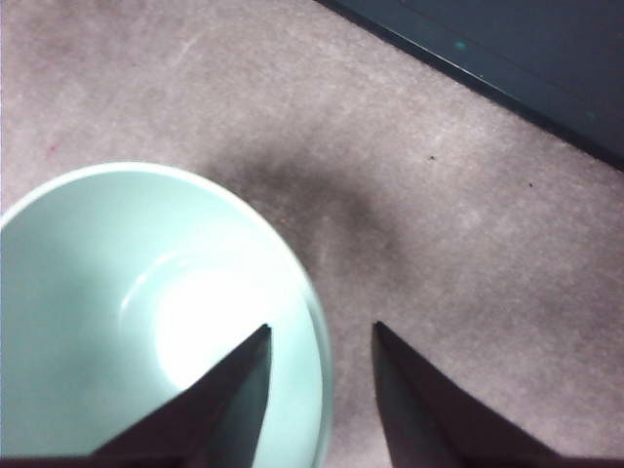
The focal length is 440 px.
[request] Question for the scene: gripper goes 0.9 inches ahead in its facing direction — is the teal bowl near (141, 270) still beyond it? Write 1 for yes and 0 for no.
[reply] 1
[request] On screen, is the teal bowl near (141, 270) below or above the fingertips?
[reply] above
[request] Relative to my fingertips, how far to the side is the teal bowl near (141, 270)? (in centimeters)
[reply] 6.9 centimeters to the left
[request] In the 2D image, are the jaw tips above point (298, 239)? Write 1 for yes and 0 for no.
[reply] 0
